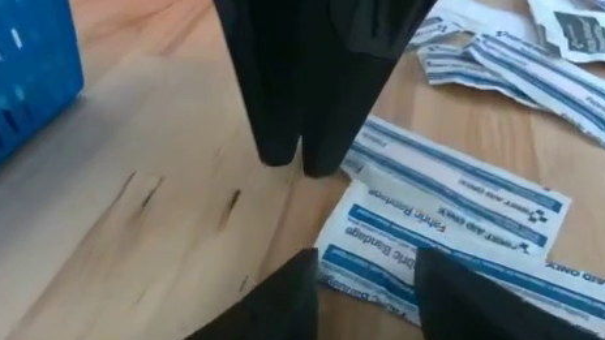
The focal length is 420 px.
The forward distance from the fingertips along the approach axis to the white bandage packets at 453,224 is 2 cm.
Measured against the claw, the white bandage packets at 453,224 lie right.
